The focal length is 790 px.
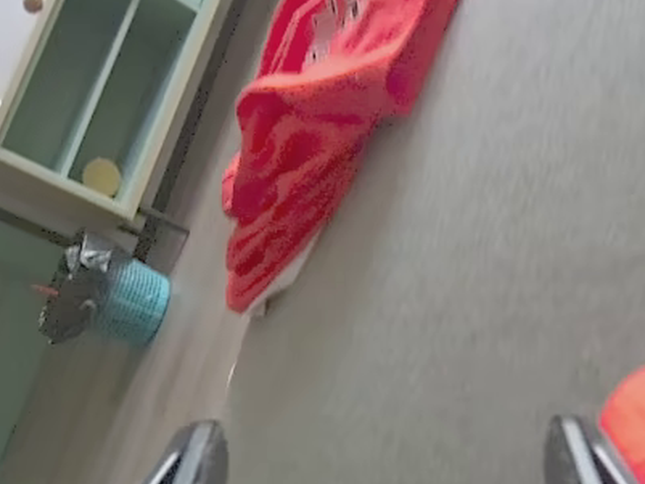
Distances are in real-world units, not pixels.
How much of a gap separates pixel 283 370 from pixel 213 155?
1717 mm

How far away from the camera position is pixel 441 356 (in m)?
0.260

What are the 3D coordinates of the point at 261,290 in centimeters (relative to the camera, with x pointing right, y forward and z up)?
(-3.1, 42.5, -2.7)

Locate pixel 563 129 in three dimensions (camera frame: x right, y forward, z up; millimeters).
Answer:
(75, 248, 34)

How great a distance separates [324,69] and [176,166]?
1.951 meters

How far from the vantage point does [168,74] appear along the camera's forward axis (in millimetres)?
2139

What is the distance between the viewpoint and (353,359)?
31.0 centimetres

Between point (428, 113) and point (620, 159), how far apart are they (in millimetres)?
123

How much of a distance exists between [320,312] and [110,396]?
5.782ft

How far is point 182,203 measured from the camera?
2104mm

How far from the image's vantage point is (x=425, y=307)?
0.914 feet

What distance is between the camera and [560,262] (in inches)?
8.88

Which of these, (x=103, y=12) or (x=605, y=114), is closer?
(x=605, y=114)

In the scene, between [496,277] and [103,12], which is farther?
[103,12]

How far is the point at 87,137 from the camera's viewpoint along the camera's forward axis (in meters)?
2.159

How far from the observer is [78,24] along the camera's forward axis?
2.138m

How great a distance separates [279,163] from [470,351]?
179 mm

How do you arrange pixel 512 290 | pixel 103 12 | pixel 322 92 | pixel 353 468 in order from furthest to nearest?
pixel 103 12 → pixel 322 92 → pixel 353 468 → pixel 512 290

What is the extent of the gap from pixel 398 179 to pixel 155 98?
6.302 feet

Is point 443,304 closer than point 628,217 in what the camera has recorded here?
No

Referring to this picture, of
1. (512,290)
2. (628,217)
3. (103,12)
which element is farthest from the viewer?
(103,12)

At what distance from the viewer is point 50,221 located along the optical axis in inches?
86.21

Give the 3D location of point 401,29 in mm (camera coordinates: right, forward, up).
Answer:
(34, 349, 89)
